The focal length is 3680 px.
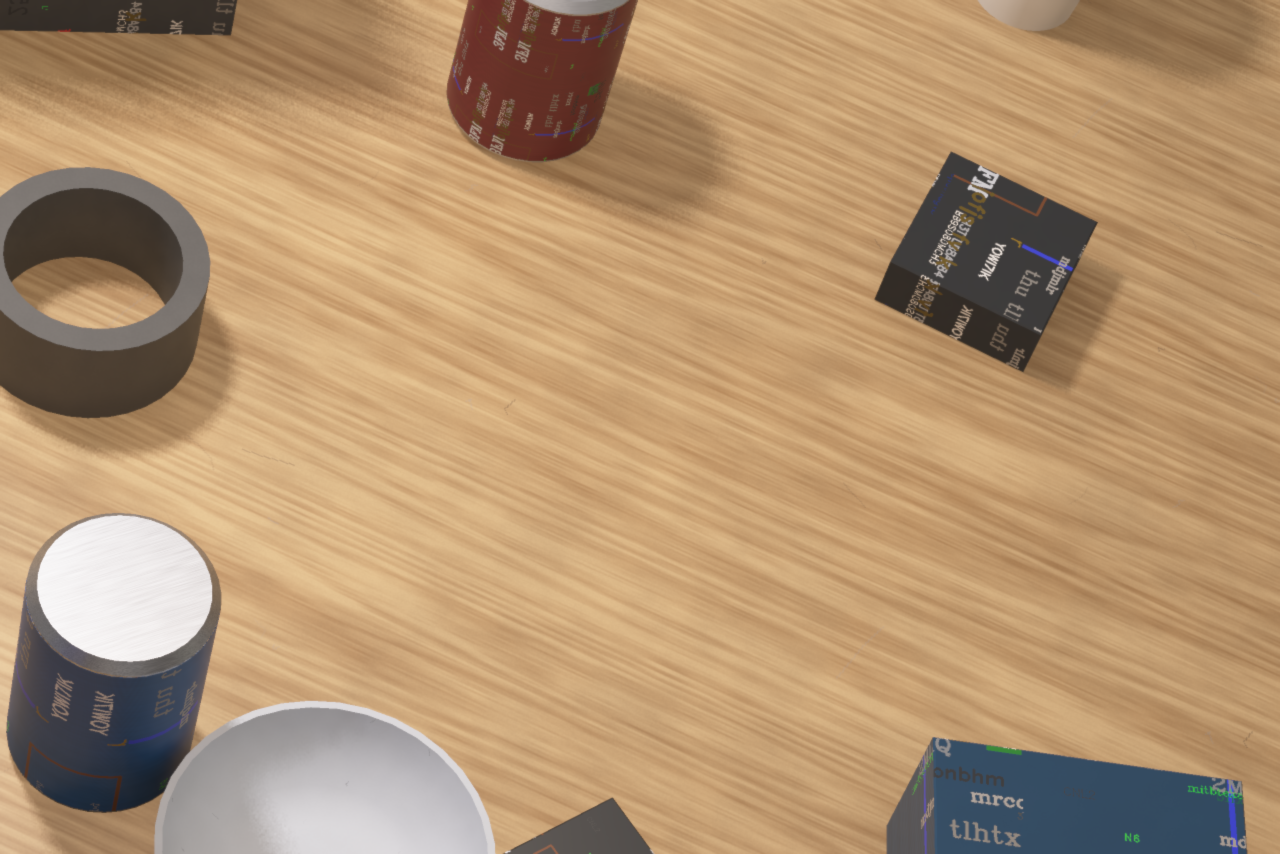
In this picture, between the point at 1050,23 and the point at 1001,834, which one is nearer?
the point at 1001,834

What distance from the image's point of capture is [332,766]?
58.21 inches

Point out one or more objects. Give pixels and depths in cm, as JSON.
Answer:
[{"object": "can", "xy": [111, 661], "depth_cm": 137.3}]

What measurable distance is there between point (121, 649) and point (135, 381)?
21.0 centimetres

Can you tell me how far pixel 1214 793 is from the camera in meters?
1.488

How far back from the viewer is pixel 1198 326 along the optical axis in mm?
1735

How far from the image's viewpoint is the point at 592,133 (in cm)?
171.3

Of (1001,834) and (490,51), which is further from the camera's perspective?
(490,51)

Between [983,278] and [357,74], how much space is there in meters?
0.306

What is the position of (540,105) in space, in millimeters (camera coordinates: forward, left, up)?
(1670, 45, 146)

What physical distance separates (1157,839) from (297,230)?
1.569 ft

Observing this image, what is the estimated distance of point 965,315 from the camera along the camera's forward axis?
5.523 ft

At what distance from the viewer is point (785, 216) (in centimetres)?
172.1

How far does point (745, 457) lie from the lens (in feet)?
5.355

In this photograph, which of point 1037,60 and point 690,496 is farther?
point 1037,60

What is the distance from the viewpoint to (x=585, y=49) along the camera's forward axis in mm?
1644

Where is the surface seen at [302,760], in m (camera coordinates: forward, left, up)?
(1.476, 0.135, -0.134)

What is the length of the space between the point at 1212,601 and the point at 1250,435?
0.329 ft
